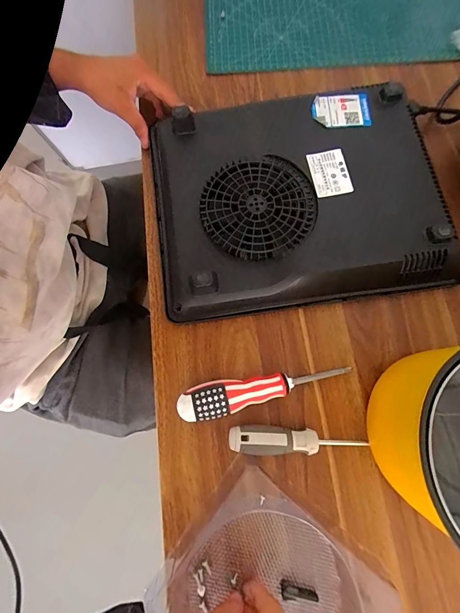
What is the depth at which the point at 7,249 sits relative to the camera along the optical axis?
30.3 cm

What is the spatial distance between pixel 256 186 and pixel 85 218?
1.065ft

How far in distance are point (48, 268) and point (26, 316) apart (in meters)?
0.067

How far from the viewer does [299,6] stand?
48.7 cm

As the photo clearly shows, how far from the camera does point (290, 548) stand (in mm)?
337

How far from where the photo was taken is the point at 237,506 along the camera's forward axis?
1.064 ft

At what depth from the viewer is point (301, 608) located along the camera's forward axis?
33.1cm

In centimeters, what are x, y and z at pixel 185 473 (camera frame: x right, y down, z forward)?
(-4.7, 16.9, 34.6)

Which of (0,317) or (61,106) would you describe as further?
(61,106)

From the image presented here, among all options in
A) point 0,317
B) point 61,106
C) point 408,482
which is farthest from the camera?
point 61,106

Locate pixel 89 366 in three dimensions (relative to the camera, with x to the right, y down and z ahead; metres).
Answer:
(-0.221, 0.091, 0.505)

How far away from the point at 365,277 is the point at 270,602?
301mm

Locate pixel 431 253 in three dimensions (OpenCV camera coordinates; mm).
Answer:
(204, -55, 335)

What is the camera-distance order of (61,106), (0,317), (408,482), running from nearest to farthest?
(0,317) < (408,482) < (61,106)

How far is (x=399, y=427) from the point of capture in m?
0.329

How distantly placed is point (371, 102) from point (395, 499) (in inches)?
17.07

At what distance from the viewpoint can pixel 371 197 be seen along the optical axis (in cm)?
35.3

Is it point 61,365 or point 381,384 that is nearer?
point 381,384

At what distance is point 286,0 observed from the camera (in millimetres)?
489

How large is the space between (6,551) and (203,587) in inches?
9.65

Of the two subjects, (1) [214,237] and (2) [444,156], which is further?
(2) [444,156]

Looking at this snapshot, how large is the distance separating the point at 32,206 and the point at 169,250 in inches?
5.96

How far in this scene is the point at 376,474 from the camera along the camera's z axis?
13.86 inches
